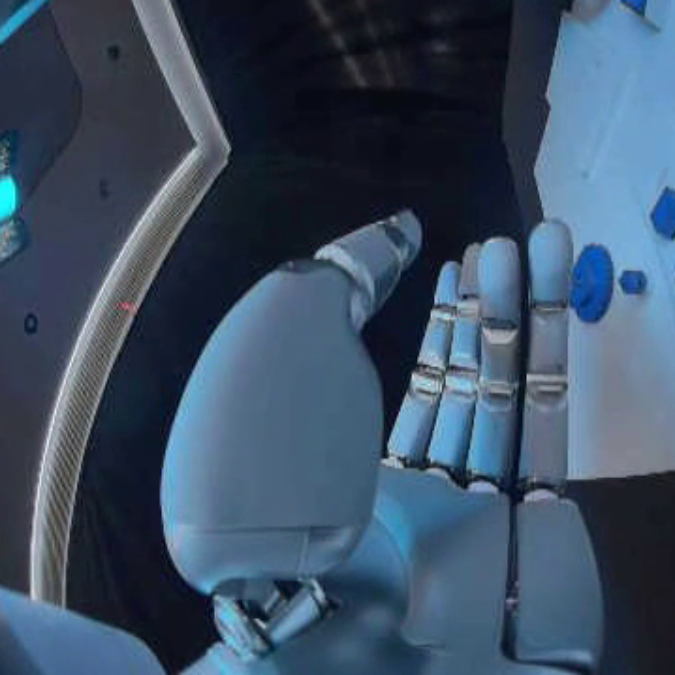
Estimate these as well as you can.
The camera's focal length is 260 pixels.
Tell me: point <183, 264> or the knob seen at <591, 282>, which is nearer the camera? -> The knob seen at <591, 282>
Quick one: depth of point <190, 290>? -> 1.19 meters
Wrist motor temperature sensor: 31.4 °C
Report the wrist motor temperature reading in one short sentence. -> The wrist motor temperature is 31.4 °C.
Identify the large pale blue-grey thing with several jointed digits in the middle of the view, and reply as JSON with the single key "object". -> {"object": "robot hand"}
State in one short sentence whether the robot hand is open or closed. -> The robot hand is open.
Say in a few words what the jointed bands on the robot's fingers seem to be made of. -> Shiny metal
